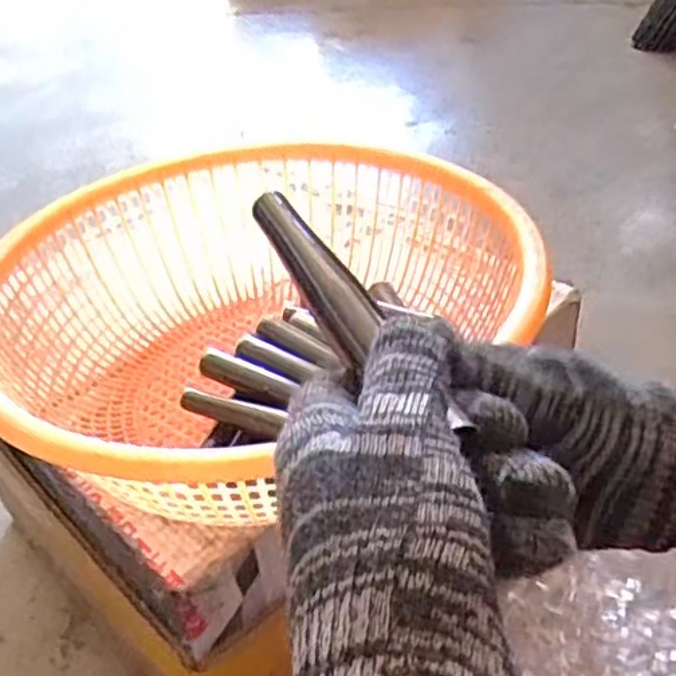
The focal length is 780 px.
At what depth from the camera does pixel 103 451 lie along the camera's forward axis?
1.317 feet

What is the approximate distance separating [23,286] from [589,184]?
113.5 centimetres

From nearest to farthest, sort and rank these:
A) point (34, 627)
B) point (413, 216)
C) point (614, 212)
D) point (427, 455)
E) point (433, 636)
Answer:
1. point (433, 636)
2. point (427, 455)
3. point (413, 216)
4. point (34, 627)
5. point (614, 212)

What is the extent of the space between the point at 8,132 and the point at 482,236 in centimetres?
151.9

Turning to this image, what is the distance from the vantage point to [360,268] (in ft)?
2.409

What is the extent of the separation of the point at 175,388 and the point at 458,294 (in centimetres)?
24.7

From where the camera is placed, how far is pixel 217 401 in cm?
55.4

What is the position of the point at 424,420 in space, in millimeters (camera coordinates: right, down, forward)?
(23, 22, 205)

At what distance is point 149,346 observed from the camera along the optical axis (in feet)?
2.232

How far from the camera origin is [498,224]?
1.943 ft

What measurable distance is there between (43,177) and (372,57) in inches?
39.00

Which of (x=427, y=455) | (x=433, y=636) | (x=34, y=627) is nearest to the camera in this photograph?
(x=433, y=636)

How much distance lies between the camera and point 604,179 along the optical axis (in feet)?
4.825

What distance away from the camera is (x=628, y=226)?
1.373 meters

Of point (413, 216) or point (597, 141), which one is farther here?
point (597, 141)

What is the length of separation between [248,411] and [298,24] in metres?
1.942

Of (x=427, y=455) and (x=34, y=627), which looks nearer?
(x=427, y=455)

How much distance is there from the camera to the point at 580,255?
1319mm

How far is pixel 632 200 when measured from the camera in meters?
1.421

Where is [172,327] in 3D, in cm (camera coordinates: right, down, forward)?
(-15.1, -0.9, 70.4)

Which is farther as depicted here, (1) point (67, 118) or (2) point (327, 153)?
(1) point (67, 118)

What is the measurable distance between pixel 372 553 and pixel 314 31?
2.265m

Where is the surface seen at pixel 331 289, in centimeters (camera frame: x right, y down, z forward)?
(-0.2, -1.8, 29.1)
